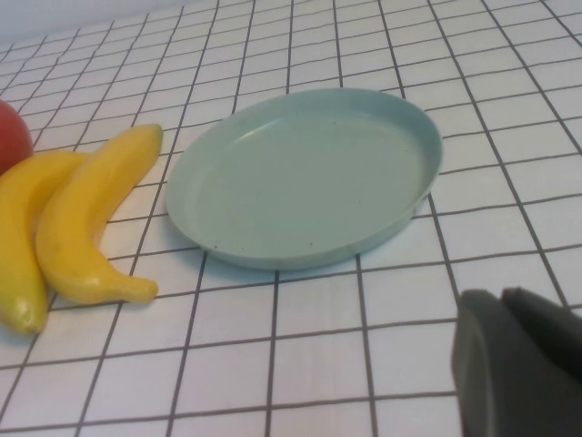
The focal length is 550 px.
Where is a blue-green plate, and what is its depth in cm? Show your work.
Position in the image: (304, 179)
Endpoints: (169, 212), (442, 147)
Apparent size = √((442 − 169)² + (212 − 147)²) = 281 px
True size ≈ 19.4 cm
Depth = focal length × true size / apparent size = 550 × 19.4 / 281 = 38.0 cm
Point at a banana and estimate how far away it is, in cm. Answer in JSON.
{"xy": [77, 270], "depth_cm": 33.8}
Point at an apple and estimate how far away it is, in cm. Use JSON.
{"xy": [15, 136], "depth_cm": 44.8}
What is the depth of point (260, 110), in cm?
46.8
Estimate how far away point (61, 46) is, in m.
0.75
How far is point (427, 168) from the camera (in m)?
0.38
